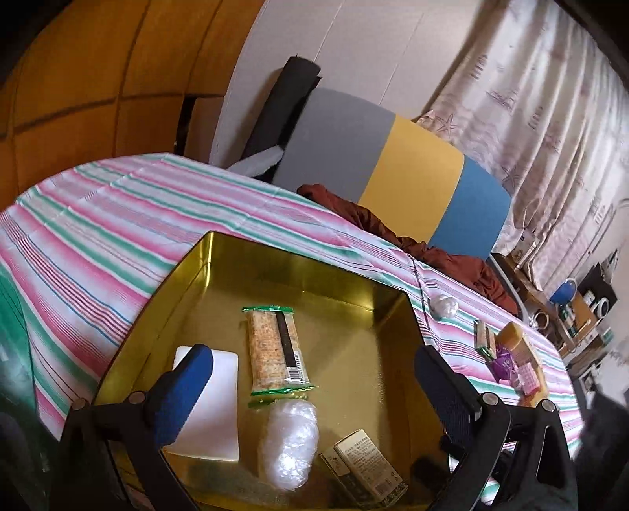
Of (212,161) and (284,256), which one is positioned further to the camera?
(212,161)

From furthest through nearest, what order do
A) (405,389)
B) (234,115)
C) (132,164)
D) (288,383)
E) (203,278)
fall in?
(234,115) → (132,164) → (203,278) → (405,389) → (288,383)

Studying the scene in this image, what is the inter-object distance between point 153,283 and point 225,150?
1.272m

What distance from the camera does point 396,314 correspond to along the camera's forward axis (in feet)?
1.030

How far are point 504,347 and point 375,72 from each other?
1.271 m

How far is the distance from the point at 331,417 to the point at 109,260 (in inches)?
12.81

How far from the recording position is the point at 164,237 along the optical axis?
11.96 inches

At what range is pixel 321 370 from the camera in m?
0.241

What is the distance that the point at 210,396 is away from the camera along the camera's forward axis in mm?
157

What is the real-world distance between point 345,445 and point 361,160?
0.988 meters

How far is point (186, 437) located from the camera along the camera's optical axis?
0.126m

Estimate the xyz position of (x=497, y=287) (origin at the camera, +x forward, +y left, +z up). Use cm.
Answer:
(75.7, -73.9, -5.3)

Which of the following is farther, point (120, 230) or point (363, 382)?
point (120, 230)

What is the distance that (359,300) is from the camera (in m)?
0.327

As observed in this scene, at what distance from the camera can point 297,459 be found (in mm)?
128

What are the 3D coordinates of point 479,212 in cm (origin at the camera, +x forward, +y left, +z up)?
(93.8, -81.3, 30.1)

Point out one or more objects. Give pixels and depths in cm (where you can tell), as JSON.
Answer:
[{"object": "gold printed box", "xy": [366, 468], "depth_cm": 13.2}, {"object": "striped cloth", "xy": [98, 228]}, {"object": "small clear wrapped ball", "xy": [444, 306]}, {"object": "purple wrapper", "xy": [505, 364], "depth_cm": 31.4}, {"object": "small green-edged packet", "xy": [484, 339], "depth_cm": 36.3}]

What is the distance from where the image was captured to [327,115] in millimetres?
858
